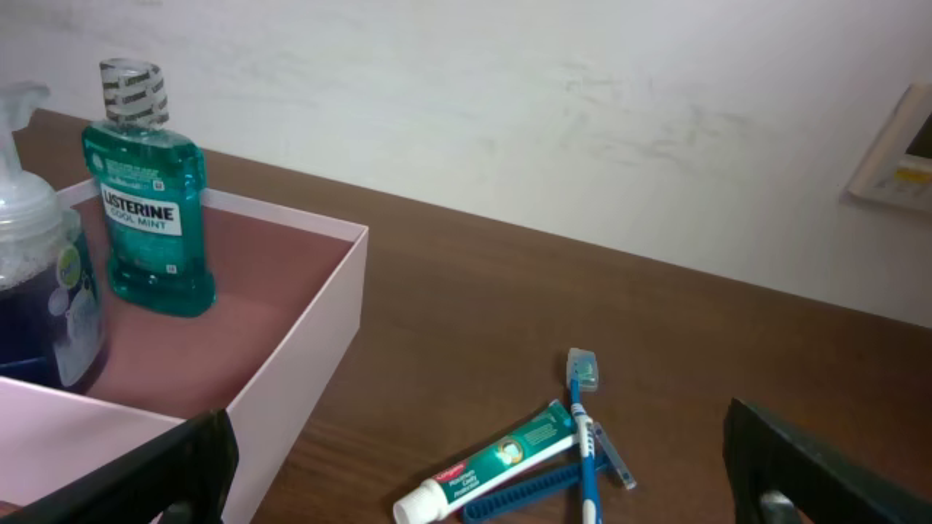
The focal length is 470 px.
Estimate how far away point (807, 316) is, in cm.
56.8
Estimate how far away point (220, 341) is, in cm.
34.6
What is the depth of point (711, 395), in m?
0.402
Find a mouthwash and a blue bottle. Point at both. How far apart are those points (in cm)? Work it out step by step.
Mouthwash: at (146, 204), depth ≈ 30.7 cm
Blue bottle: at (35, 297), depth ≈ 23.3 cm
Difference in the image plane ≈ 5.6 cm
Depth difference = 30.7 - 23.3 = 7.4 cm
Straight-line distance = sqrt(difference in the image plane^2 + depth difference^2) = sqrt(5.6^2 + 7.4^2) = 9.3 cm
